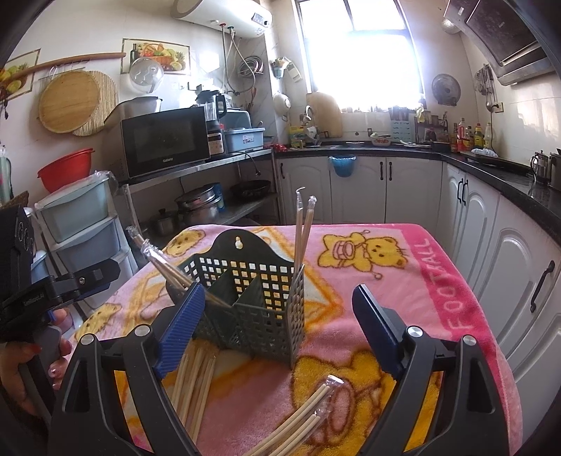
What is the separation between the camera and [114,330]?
30.4 cm

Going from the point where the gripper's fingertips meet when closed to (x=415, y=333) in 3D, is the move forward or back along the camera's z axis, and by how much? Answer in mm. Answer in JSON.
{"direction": "back", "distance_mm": 62}

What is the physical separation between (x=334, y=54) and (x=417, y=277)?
224.0 centimetres

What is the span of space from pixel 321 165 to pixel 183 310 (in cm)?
152.2

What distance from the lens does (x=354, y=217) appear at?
1.53m

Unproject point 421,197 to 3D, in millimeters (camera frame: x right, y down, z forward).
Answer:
(967, -226, 1215)

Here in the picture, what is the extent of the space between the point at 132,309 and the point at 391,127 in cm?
206.9

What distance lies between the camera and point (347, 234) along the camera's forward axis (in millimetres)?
570

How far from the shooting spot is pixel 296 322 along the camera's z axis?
24.3cm

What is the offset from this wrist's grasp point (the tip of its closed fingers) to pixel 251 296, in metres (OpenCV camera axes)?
(-0.035, 0.046, 0.131)

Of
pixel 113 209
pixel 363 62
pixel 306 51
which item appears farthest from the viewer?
pixel 306 51

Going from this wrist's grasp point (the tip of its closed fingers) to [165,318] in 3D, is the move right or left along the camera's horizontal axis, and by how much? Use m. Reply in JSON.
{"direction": "left", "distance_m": 0.052}

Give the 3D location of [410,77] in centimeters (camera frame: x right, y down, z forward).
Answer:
(122.2, -142.6, 132.8)

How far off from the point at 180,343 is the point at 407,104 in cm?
217.7

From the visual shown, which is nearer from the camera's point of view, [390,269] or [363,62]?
[390,269]

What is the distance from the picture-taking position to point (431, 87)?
1194mm

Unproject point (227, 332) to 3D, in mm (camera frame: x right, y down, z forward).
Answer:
(-68, 136, 260)

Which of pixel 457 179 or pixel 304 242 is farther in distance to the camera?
pixel 457 179

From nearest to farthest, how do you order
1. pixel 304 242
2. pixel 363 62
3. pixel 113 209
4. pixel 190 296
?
pixel 190 296 < pixel 304 242 < pixel 113 209 < pixel 363 62

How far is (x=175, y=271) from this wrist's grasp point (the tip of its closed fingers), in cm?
14.3

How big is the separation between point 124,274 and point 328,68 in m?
2.34

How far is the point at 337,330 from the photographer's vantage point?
0.914ft

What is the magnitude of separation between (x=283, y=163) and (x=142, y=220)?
3.602ft

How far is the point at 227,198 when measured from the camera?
162.0 cm

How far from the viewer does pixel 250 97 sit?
1.66m

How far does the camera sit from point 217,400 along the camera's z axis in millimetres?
198

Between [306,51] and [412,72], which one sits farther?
[306,51]
